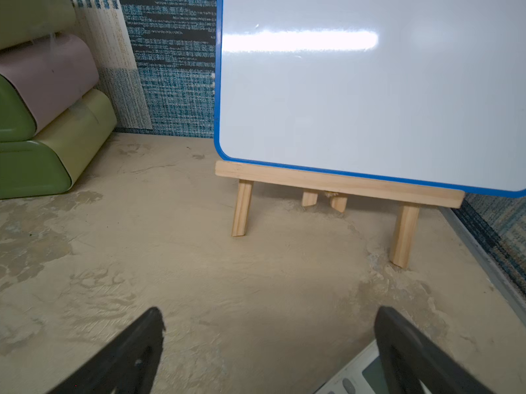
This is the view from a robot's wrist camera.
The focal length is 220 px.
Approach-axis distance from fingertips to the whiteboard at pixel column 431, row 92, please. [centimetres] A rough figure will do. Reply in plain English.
The gripper's remaining advance to be level with the whiteboard at pixel column 431, row 92 is 14 cm.
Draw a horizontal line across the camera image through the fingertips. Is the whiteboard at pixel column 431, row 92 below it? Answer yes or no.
No.
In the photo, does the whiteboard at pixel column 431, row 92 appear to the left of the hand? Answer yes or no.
No
